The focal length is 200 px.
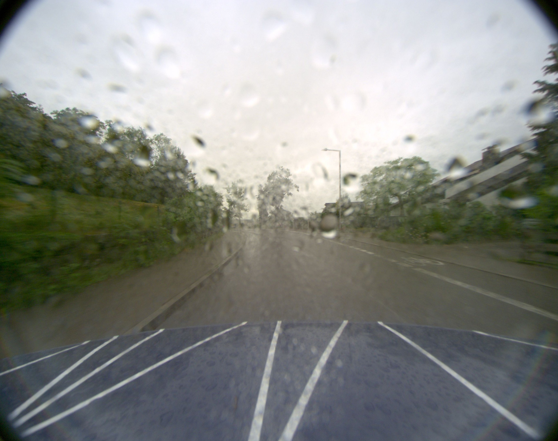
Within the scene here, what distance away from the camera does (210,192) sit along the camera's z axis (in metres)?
17.5

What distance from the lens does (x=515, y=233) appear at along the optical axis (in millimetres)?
8823

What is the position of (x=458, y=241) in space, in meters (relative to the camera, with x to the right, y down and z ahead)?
(8.55, 0.89, 9.39)

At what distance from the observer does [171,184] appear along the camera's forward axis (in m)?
23.2

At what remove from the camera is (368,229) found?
19.2m

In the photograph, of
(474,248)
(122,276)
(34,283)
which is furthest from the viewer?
(474,248)

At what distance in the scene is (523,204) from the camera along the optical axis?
384 inches

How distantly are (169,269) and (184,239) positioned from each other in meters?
3.85

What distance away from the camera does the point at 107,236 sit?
5.62 m

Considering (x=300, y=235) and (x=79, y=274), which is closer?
(x=79, y=274)

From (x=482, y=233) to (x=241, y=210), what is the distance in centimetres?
5586

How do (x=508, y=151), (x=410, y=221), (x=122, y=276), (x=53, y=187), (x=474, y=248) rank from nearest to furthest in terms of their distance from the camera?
(x=122, y=276), (x=474, y=248), (x=410, y=221), (x=53, y=187), (x=508, y=151)

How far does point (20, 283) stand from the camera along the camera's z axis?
3357mm

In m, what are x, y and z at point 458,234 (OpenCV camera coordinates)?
(8.61, 0.56, 9.46)

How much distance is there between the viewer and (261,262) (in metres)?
8.01

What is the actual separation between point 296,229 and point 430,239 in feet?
72.2

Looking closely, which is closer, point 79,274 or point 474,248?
point 79,274

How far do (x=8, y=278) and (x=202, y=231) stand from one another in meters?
10.2

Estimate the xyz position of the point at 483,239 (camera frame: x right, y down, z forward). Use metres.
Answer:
(9.60, 0.81, 9.26)

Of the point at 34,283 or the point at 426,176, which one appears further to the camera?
the point at 426,176

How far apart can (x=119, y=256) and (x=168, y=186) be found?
20.0 metres

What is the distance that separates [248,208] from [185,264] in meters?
56.5

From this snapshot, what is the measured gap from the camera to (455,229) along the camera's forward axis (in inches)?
377
